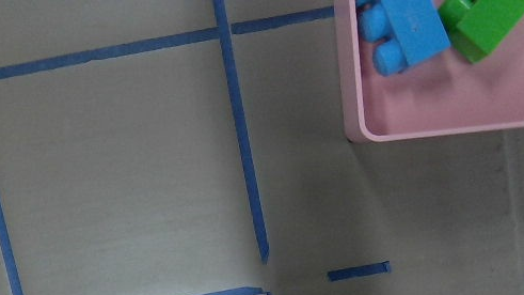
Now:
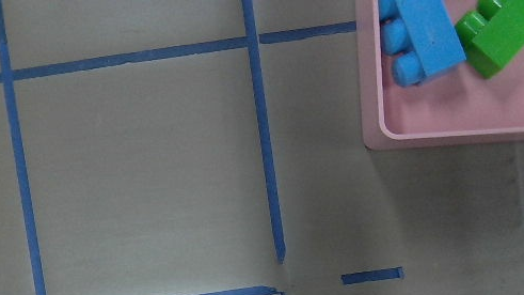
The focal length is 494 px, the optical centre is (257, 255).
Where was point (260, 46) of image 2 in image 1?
[233, 37]
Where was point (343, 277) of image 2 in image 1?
[329, 274]
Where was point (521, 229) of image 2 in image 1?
[508, 217]
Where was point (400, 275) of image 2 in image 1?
[387, 269]
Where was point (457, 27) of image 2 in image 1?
[440, 11]
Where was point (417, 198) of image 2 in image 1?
[403, 190]
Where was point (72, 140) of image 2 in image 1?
[40, 145]
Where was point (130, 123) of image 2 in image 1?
[100, 124]
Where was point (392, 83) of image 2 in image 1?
[373, 72]
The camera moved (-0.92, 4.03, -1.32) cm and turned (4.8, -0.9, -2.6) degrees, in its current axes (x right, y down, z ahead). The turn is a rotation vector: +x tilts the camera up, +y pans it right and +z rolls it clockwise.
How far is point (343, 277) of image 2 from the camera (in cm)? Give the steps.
In image 1: (329, 274)
Lens distortion: small
With the camera's turn undone = (329, 274) rotated by (-4.8, 0.9, 2.6) degrees = (336, 319)
Shift in y = 319 - 277 = 42 px
Pixels from centre = 319 - 255 = 64 px
Depth = (focal length * move down - pixels from centre * move ahead) / shift = (494 * 4.03 - 64 * (-1.32)) / 42 = (1990.82 - (-84.48)) / 42 = 2075.3 / 42 = 49.4 cm
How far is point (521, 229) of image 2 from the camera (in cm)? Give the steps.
In image 1: (508, 217)
Lens distortion: small
With the camera's turn undone = (508, 217) rotated by (-4.8, 0.9, 2.6) degrees = (518, 270)
Shift in y = 270 - 229 = 41 px
Pixels from centre = 270 - 255 = 15 px
Depth = (focal length * move down - pixels from centre * move ahead) / shift = (494 * 4.03 - 15 * (-1.32)) / 41 = (1990.82 - (-19.8)) / 41 = 2010.62 / 41 = 49.0 cm
